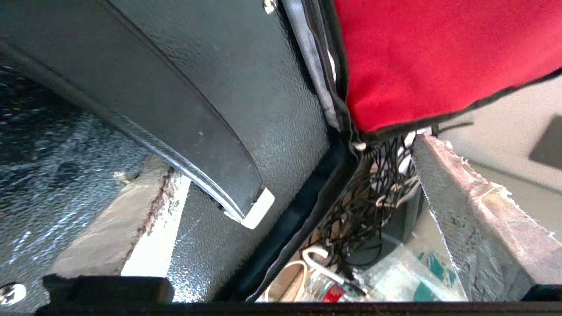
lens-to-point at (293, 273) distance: 624 millimeters.
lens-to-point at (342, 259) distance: 601 millimeters.
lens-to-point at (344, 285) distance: 585 millimeters.
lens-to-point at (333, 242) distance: 608 millimeters.
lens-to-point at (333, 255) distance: 603 millimeters.
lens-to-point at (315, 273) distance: 619 millimeters.
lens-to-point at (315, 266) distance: 606 millimeters.
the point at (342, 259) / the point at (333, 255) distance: 22 millimeters.
